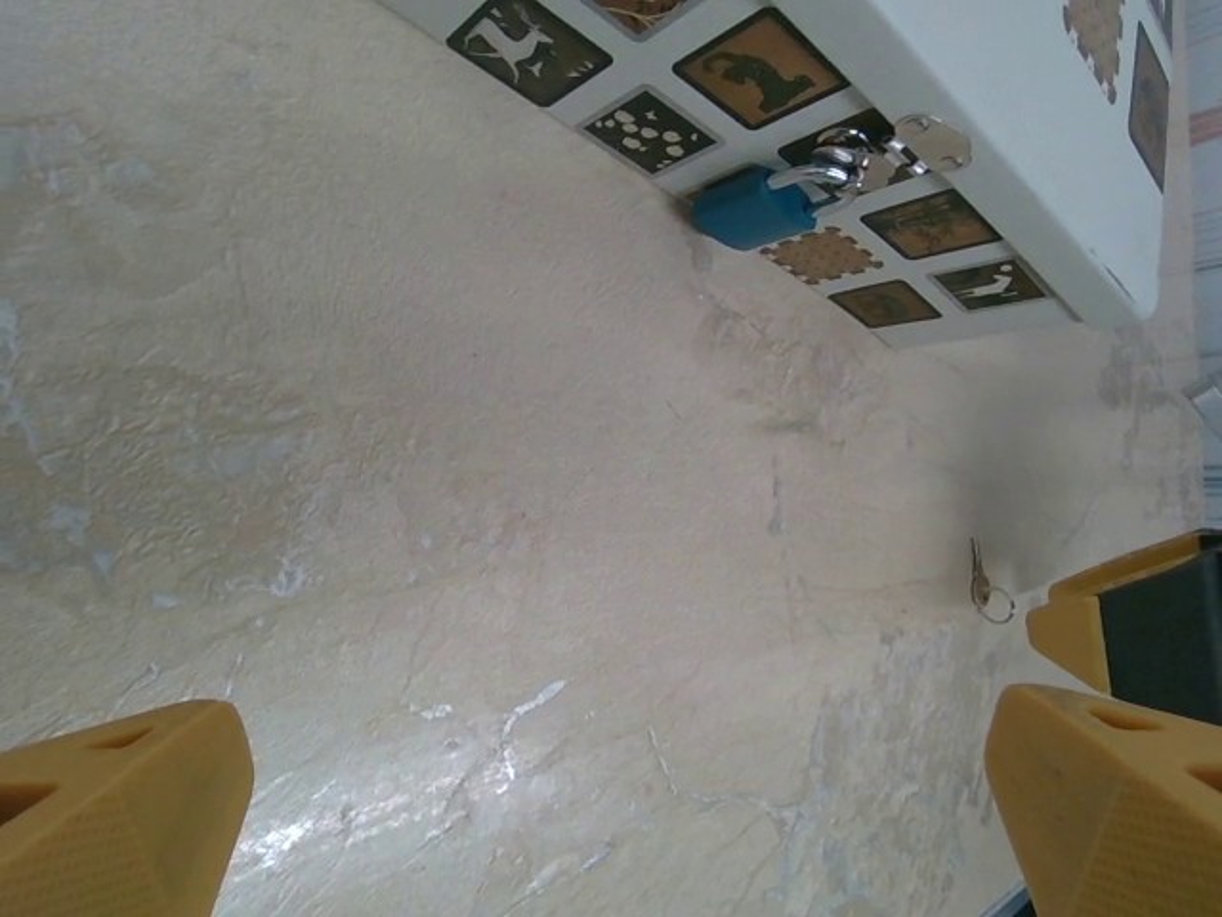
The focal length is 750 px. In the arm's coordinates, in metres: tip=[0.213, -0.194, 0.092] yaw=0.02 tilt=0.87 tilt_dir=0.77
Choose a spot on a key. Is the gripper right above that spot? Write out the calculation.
Key: at (984, 579)
Where the gripper would land: (359, 644)
Error right in the image ~ 0.284 m
Error up in the image ~ 0.000 m
Image right, in the arm's axes = (cos(yaw), sin(yaw)) = (cos(0.02), sin(0.02)) = (1.000, 0.020)
Image up, in the arm's axes = (-sin(yaw), cos(yaw)) = (-0.020, 1.000)
Move = error right * image right + error up * image up = 0.284 * (1.000, 0.020) + 0.000 * (-0.020, 1.000) = (0.284, 0.006) m
Target = tip + move = (0.213, -0.194) + (0.284, 0.006) = (0.497, -0.188) m
Length of the move = sqrt(0.284**2 + 0.006**2) = 0.284 m
Lined up (within 0.02 m)? 0.284 >= 0.02, so no
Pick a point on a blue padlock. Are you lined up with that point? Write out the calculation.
Blue padlock: at (755, 201)
Where the gripper would land: (359, 644)
Error right in the image ~ 0.087 m
Error up in the image ~ 0.108 m
Image right, in the arm's axes = (cos(yaw), sin(yaw)) = (cos(0.02), sin(0.02)) = (1.000, 0.020)
Image up, in the arm's axes = (-sin(yaw), cos(yaw)) = (-0.020, 1.000)
Move = error right * image right + error up * image up = 0.087 * (1.000, 0.020) + 0.108 * (-0.020, 1.000) = (0.085, 0.110) m
Target = tip + move = (0.213, -0.194) + (0.085, 0.110) = (0.298, -0.084) m
Length of the move = sqrt(0.085**2 + 0.110**2) = 0.139 m
Lined up (within 0.02 m)? 0.139 >= 0.02, so no
